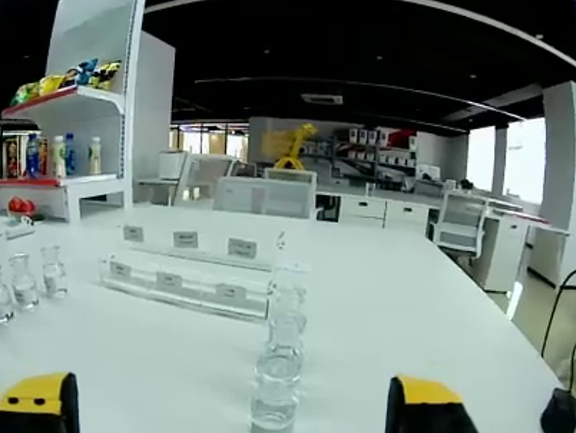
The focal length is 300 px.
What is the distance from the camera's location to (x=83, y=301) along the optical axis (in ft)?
1.389

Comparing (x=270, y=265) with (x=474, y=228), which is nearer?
(x=270, y=265)

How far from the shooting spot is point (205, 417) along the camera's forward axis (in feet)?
0.813

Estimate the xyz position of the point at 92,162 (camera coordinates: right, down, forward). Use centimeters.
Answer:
(-86.5, -25.9, 114.2)

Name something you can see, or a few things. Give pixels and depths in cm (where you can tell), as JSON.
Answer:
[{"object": "acrylic reagent rack", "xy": [188, 277]}, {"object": "white table", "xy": [378, 306], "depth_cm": 54.7}]

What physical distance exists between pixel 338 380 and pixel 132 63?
146.8 centimetres

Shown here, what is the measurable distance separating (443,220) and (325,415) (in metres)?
2.607

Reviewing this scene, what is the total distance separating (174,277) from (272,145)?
2.589 meters

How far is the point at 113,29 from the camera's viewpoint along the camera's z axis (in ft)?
3.638

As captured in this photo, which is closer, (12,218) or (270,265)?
(270,265)

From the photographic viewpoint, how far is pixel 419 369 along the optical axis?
0.356 metres

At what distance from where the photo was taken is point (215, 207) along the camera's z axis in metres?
1.412

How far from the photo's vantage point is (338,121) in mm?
5920

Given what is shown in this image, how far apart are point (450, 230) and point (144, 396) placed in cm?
271.4

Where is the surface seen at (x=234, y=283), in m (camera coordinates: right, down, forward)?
(-0.085, 0.108, 0.475)

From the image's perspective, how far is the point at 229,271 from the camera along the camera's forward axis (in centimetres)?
49.1

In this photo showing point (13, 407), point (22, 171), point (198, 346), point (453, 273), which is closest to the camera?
point (13, 407)

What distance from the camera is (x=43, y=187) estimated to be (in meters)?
0.918
